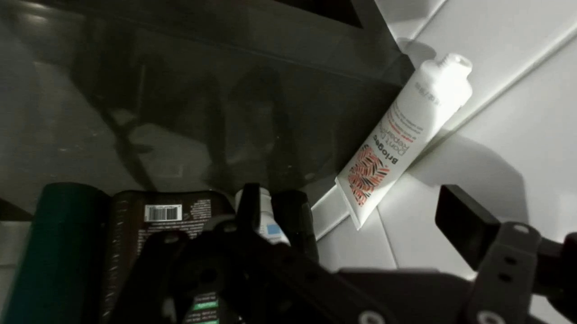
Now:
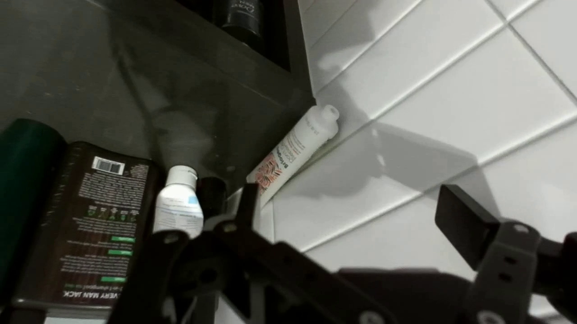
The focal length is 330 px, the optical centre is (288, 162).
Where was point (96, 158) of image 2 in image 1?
[147, 207]
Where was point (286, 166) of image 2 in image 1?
[394, 161]
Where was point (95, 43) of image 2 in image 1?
[86, 64]
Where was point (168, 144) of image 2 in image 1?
[226, 164]
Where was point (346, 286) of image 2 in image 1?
on the gripper
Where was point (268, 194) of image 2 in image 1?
[372, 201]
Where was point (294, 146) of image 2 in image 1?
[403, 131]
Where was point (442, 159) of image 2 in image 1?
out of view
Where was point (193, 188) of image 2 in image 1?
[270, 213]
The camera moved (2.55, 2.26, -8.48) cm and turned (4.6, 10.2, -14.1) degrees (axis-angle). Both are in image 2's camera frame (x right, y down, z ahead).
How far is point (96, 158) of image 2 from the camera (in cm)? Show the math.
In image 1: (147, 207)
Lens distortion: small
With the camera's turn undone = (147, 207) rotated by (-4.6, -10.2, 14.1) degrees = (58, 192)
Parallax in x = 58 - 96 = -38 px
Pixels from centre = 58 - 288 = -230 px
Depth = (focal length * move right - pixels from centre * move ahead) / parallax = (330 * 2.55 - (-230) * (-8.48)) / (-38) = (841.5 - 1950.4) / (-38) = -1108.9 / (-38) = 29.2 cm
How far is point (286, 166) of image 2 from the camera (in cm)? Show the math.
In image 1: (394, 161)
Lens distortion: small
With the camera's turn undone = (394, 161) rotated by (-4.6, -10.2, 14.1) degrees = (327, 205)
Parallax in x = 327 - 286 = 41 px
Pixels from centre = 327 - 288 = 39 px
Depth = (focal length * move right - pixels from centre * move ahead) / parallax = (330 * 2.55 - 39 * (-8.48)) / 41 = (841.5 - (-330.72)) / 41 = 1172.22 / 41 = 28.6 cm
